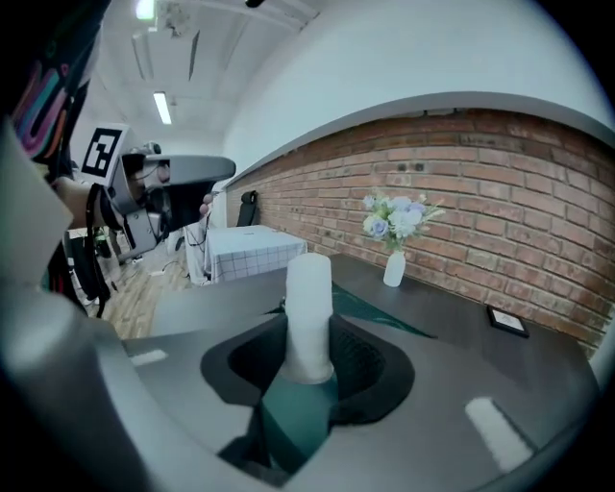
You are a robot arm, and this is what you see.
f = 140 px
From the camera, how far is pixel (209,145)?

about 319.1 cm

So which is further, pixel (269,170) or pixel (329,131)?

pixel (269,170)

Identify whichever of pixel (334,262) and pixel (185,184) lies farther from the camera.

pixel (334,262)

